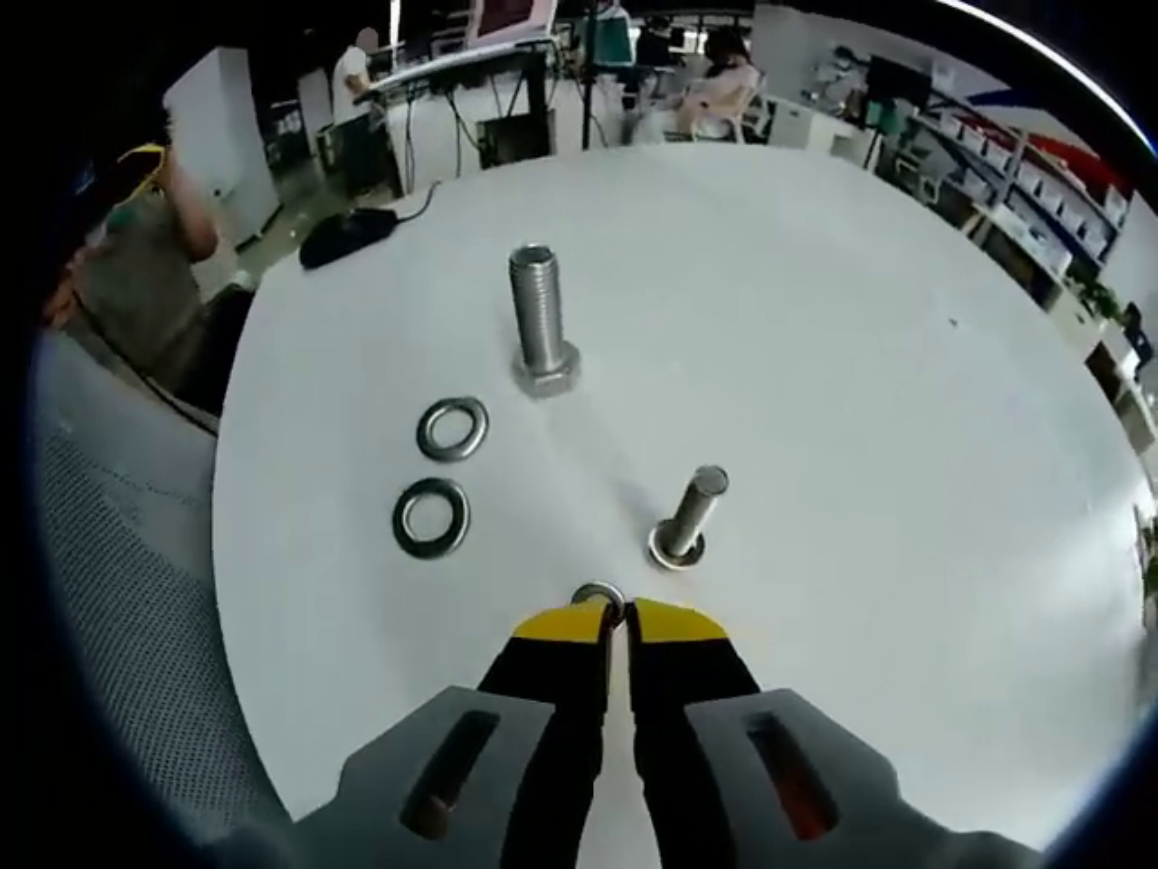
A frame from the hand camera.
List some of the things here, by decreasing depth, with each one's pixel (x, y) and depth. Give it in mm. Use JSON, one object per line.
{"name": "silver metal bolt", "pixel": [547, 366], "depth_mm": 170}
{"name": "silver metal bolt", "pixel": [677, 542], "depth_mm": 118}

